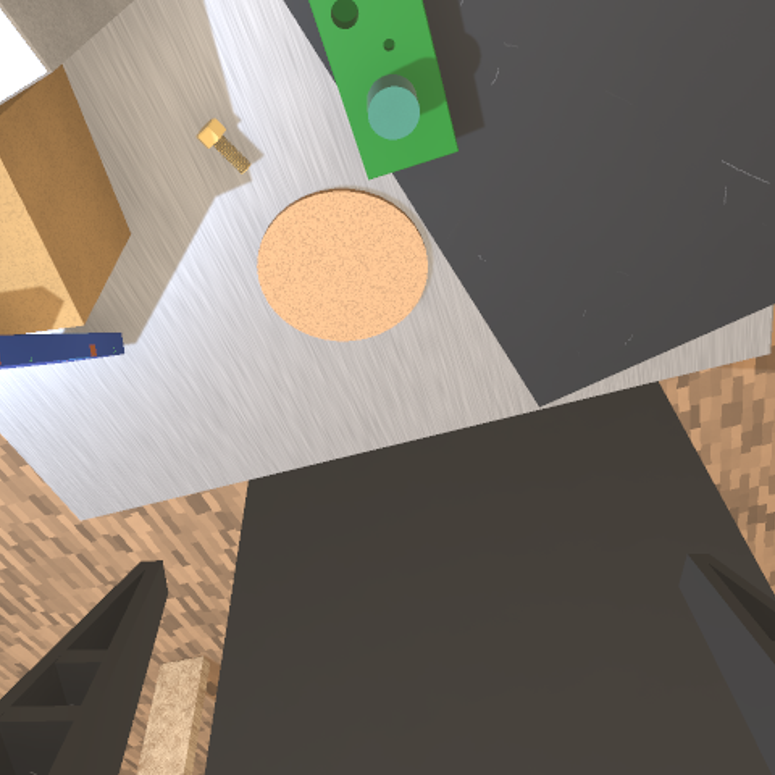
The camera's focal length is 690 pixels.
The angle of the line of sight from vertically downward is 40°.
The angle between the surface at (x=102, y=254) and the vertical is 0°.
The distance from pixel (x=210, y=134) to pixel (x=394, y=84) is 9 centimetres.
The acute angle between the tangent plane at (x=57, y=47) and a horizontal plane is 90°.
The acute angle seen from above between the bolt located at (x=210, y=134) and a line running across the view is 51°.
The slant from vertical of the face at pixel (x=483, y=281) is 90°.
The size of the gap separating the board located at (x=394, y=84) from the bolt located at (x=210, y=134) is 6 centimetres.
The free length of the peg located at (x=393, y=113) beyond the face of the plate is 2 centimetres.
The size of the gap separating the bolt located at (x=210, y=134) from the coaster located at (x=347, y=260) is 3 centimetres.
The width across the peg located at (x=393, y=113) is 2 centimetres.
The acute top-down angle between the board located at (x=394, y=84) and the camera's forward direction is 14°.
